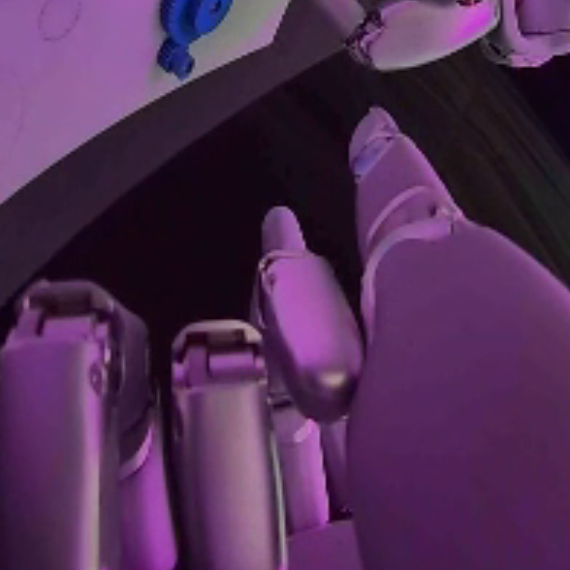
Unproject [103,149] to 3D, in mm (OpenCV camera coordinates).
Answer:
(-141, -80, 283)

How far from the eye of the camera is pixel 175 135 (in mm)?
376

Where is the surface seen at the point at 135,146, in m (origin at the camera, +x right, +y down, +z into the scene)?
(-0.130, -0.092, 0.322)

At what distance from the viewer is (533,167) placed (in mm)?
1656

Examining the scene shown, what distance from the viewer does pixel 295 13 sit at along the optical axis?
409mm

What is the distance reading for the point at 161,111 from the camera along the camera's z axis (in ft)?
1.057

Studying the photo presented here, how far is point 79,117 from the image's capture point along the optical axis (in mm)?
233

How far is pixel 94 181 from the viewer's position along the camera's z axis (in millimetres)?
299

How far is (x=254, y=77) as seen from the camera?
1.467ft

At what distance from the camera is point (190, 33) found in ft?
0.818

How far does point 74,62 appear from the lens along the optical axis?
0.199 m
